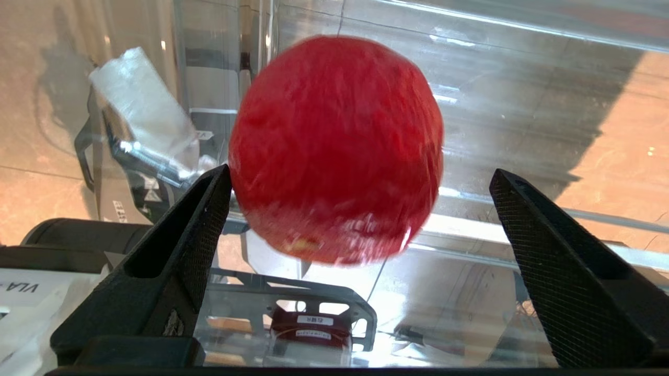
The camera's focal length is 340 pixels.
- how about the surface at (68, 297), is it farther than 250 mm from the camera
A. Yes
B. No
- A
